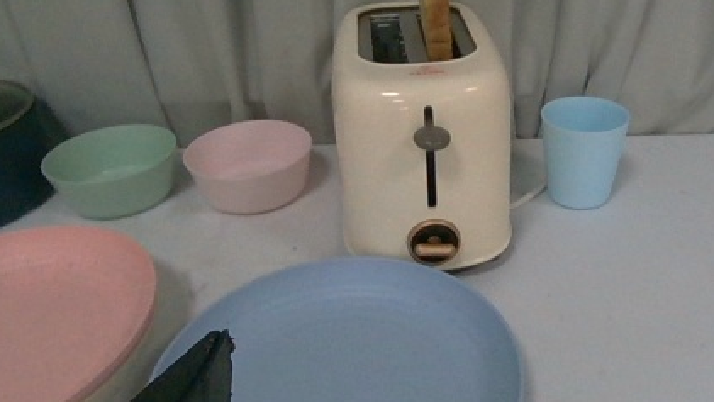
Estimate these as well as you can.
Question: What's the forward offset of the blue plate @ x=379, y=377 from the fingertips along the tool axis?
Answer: 239mm.

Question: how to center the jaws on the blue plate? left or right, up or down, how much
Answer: 40mm left, 258mm down.

